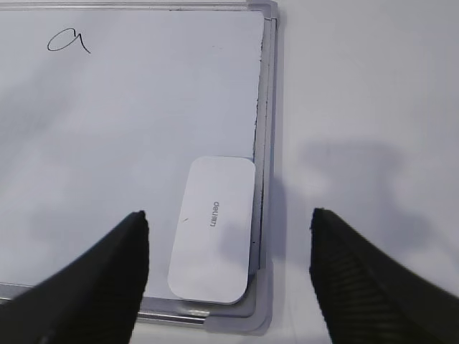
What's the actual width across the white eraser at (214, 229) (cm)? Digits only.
6.2
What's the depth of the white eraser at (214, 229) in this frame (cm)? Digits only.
29.2
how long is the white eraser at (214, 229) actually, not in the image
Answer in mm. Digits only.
132
